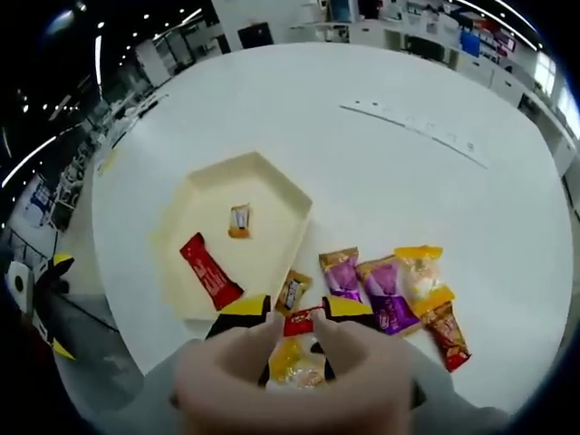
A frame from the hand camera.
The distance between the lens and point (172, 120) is 466 mm.
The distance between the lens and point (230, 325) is 69 mm.
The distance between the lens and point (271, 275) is 183 mm.
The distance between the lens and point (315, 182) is 235 mm.
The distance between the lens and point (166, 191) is 292 mm.
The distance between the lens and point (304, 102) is 336 mm.
